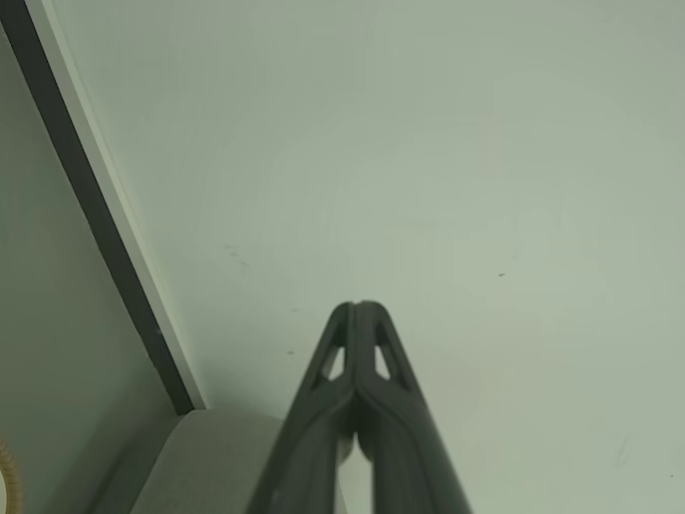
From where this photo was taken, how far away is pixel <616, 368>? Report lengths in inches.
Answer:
Depth: 28.1 inches.
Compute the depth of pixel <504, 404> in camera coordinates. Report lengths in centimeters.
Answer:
77.7 centimeters from the camera.
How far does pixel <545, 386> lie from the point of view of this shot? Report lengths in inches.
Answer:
Its depth is about 29.4 inches.
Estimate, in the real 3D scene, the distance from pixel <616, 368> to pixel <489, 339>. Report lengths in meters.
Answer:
Best guess: 0.200 meters.
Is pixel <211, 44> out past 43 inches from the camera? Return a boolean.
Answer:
false
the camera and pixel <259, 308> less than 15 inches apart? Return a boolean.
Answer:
false
